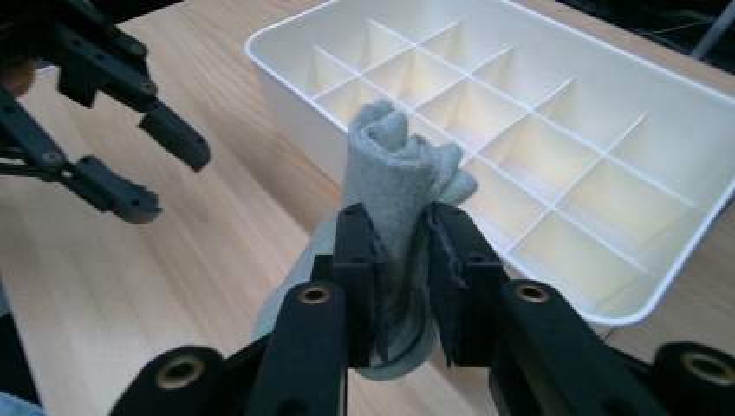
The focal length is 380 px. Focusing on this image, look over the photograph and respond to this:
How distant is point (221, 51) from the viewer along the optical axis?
1.313ft

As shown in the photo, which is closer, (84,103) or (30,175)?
(30,175)

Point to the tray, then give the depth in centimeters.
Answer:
[607,174], 24.9 centimeters

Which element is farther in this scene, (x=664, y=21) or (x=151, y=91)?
(x=664, y=21)

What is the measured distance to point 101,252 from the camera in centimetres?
26.0

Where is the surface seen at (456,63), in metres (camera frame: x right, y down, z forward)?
(0.088, -0.142, 0.369)

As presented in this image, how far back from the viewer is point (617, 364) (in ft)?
0.168

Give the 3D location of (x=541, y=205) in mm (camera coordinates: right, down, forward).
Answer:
(104, -1, 223)

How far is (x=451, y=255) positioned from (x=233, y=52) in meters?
0.396

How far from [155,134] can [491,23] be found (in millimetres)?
279

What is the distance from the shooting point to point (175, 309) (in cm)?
23.6

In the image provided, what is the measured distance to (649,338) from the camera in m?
0.222

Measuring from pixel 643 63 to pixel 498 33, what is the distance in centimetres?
11.3

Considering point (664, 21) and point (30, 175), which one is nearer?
point (30, 175)

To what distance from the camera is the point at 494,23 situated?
0.320 meters

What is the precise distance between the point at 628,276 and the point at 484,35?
0.234m

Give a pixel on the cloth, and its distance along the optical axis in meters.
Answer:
(394, 182), 0.092 meters

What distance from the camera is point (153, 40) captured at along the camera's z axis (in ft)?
1.360

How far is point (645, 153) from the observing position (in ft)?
0.924
